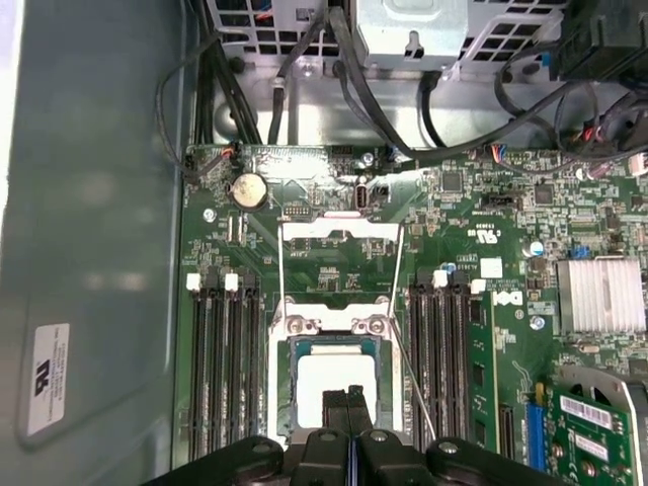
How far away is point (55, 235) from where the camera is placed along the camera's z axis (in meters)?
0.12

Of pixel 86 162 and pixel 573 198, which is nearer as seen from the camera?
pixel 86 162

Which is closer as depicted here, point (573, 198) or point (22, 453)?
point (22, 453)

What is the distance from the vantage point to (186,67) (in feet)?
0.81

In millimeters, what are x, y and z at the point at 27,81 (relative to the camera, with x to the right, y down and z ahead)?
(-81, -46, 109)

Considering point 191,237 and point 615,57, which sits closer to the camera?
point 615,57

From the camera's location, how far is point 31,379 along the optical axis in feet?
0.37

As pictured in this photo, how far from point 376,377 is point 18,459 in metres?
0.16

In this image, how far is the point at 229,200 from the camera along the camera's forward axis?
0.24m

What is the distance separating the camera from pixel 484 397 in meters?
0.21

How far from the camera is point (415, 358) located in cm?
23.0

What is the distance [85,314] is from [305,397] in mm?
124

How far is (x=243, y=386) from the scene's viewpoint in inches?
8.87

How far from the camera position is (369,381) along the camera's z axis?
0.22 metres

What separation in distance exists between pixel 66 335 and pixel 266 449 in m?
0.07

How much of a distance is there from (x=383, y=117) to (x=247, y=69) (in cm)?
11.8

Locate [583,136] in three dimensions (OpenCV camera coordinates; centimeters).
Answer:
(16.3, -6.9, 24.8)
